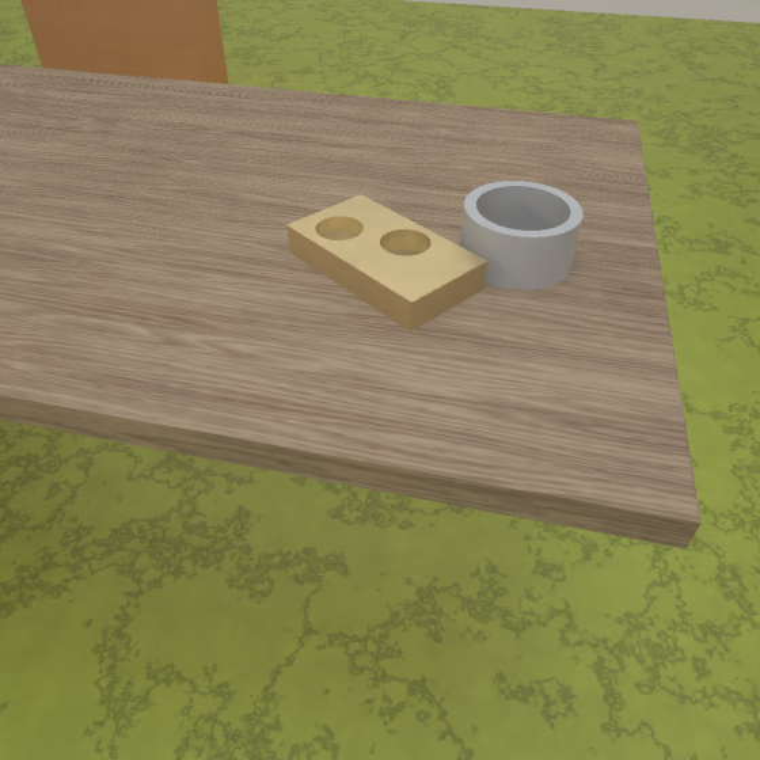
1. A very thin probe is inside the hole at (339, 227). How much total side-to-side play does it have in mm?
40 millimetres
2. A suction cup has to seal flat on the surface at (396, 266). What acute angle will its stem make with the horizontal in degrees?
90 degrees
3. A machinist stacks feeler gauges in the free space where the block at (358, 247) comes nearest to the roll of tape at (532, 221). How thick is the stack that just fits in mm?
7 millimetres
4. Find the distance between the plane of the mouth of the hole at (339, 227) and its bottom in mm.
13 millimetres
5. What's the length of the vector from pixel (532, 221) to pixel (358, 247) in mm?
164 millimetres
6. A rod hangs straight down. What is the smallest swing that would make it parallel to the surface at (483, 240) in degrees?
0 degrees
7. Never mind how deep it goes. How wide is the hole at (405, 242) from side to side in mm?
42 millimetres
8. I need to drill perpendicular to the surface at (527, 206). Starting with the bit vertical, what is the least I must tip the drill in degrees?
90 degrees
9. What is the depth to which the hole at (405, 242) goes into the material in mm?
20 millimetres
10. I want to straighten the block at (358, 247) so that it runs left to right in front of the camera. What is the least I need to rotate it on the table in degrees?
48 degrees
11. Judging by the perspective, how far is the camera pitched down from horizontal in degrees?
42 degrees
